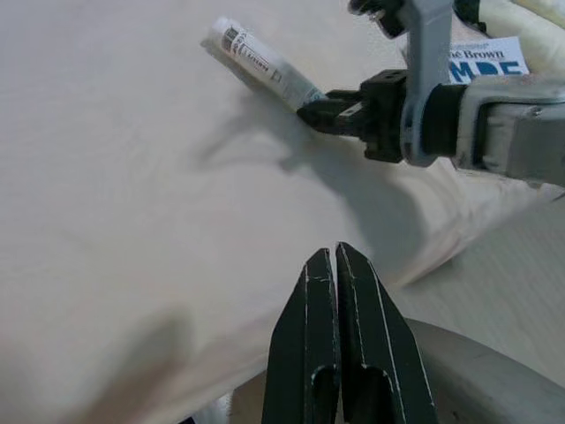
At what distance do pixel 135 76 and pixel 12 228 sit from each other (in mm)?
134

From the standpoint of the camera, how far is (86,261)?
0.181m

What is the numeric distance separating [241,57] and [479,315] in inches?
36.84

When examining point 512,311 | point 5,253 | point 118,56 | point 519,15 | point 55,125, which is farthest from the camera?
point 512,311

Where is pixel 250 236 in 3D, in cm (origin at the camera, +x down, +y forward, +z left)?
(1.3, 22.1, 2.2)

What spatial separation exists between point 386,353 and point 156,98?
0.782 feet

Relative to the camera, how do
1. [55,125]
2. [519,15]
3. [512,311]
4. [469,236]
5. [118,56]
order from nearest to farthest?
[55,125] < [118,56] < [469,236] < [519,15] < [512,311]

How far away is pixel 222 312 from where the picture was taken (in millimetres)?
196

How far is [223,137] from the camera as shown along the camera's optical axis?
253mm

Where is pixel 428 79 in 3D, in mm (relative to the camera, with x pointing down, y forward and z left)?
(-82, 213, -86)

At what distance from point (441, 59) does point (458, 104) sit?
1.19 inches

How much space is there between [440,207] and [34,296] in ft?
0.956

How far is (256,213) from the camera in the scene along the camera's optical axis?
0.231 m

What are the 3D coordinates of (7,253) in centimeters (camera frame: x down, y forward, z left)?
(1.8, 17.0, 13.4)

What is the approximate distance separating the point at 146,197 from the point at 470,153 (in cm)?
19.4

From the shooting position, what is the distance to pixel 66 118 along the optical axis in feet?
0.710

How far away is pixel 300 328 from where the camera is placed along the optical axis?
0.077m

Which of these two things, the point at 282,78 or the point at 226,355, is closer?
the point at 226,355

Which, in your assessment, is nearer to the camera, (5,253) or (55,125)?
(5,253)

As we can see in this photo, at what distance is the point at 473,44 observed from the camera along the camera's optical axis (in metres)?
0.435

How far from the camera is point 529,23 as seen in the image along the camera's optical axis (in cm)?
48.6

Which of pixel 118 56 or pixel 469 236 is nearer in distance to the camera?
pixel 118 56

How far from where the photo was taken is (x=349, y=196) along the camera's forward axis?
26.7 centimetres
